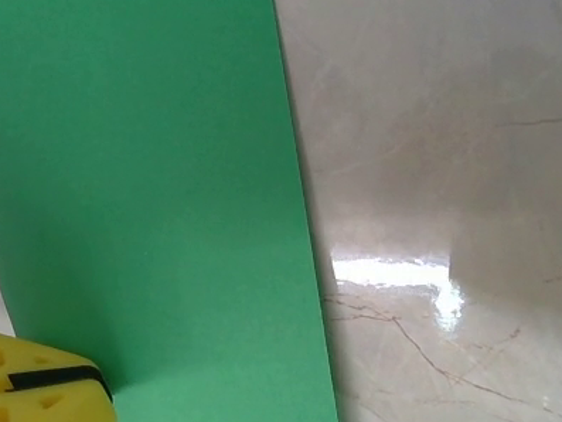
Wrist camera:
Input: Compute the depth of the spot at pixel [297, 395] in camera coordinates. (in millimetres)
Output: 137mm
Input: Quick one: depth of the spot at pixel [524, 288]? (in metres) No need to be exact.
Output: 0.10m
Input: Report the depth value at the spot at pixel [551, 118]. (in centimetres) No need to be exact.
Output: 9cm
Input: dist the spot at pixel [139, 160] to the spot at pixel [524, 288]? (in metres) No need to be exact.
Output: 0.08m
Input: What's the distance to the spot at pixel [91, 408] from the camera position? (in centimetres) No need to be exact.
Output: 13cm
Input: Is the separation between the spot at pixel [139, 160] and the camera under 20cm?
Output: Yes
